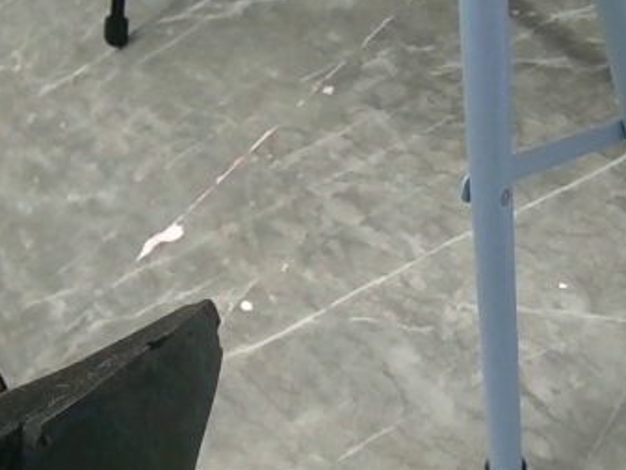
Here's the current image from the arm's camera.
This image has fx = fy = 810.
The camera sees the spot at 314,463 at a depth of 38.7 cm.
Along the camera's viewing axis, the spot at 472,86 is 22.2 cm out.
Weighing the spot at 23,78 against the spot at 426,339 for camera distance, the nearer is the spot at 426,339.
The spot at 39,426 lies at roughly 9.4 cm from the camera.
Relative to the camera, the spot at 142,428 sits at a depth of 12.0 cm.
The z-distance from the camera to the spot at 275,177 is 48.4 cm.
